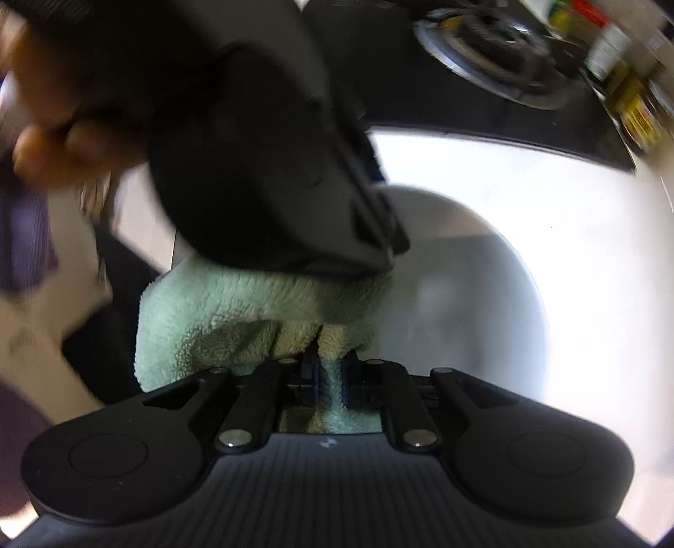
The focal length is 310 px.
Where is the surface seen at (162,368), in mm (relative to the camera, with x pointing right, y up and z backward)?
(-55, -33, -93)

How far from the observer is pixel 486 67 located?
230 millimetres

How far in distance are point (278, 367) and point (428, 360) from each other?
4.80 inches

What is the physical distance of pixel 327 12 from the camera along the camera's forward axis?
10.45 inches

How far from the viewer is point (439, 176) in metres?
0.21

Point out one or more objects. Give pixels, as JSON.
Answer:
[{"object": "bowl", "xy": [463, 287]}, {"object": "pale green terry cloth", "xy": [236, 307]}]

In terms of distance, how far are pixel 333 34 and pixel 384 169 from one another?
0.18 metres

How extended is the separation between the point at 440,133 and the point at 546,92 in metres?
0.17

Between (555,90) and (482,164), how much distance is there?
17.9 centimetres

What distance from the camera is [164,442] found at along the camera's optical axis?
4.9 centimetres

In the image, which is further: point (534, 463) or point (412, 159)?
point (412, 159)

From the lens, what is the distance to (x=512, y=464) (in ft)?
0.14

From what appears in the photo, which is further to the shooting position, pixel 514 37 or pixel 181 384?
pixel 514 37

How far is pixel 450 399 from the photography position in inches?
2.76

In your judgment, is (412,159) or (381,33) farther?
(381,33)

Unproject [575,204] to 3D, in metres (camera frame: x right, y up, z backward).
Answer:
(0.220, 0.060, -0.207)

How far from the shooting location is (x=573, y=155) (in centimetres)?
22.1

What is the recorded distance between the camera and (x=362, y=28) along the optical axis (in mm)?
255
